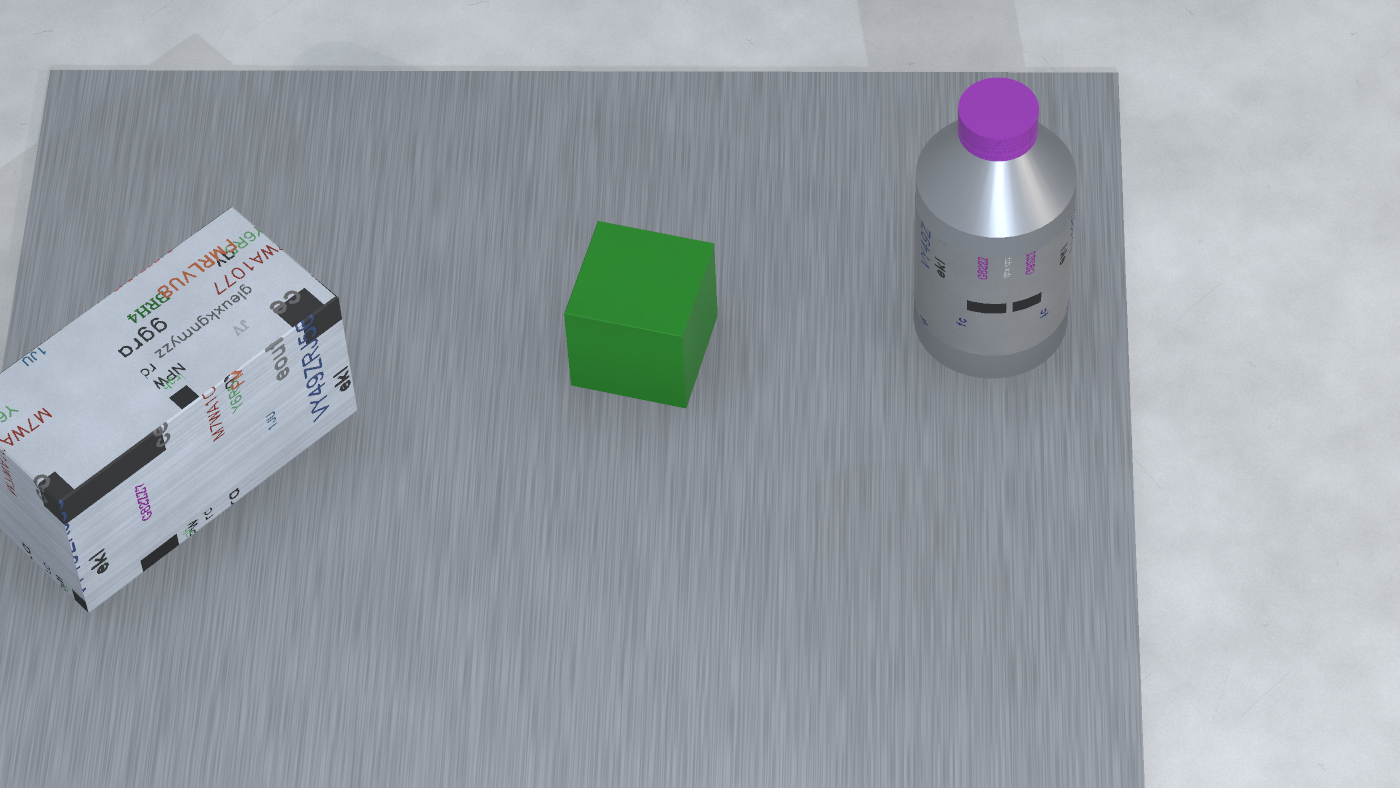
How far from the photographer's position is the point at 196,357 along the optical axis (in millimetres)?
1560

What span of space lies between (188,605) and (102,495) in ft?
0.216

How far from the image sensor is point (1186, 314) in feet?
5.420

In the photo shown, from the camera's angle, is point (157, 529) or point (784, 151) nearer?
point (157, 529)

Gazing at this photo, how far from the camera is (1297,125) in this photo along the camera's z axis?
1708mm

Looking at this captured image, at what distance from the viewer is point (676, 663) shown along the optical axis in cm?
156.0

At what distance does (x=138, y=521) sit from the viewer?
156.8 centimetres

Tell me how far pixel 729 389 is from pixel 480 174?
0.494ft

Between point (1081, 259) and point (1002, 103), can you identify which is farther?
point (1081, 259)

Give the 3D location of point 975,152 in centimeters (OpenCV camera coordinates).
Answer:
(10.2, -9.0, 155.1)

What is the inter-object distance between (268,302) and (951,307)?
0.857 ft

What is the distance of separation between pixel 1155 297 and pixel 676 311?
199 mm

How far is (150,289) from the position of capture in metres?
1.579

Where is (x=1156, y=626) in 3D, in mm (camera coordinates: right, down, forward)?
(171, 87, 1565)

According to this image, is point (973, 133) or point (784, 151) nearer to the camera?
point (973, 133)

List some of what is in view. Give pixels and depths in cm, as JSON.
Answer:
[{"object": "cube", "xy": [641, 314], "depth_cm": 159.8}]

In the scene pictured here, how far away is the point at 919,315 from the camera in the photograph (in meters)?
1.633

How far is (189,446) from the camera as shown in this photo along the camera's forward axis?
5.126ft
